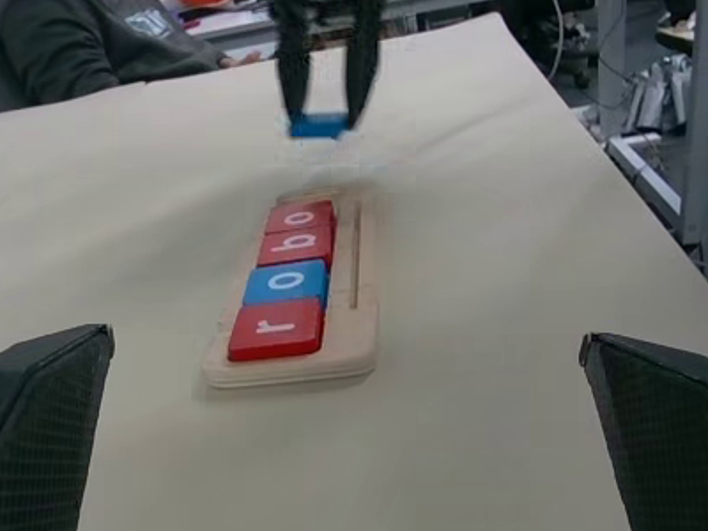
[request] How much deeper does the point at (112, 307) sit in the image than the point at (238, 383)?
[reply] 7.1 centimeters
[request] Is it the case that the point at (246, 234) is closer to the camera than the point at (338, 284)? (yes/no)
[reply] No
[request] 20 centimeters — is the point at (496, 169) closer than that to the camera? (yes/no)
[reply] No
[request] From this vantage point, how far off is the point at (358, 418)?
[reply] 20.2 centimeters
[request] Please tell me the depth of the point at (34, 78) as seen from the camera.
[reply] 98.9 centimeters
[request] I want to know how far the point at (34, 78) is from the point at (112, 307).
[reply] 83.2 centimeters
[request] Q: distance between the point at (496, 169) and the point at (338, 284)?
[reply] 13.6 centimeters
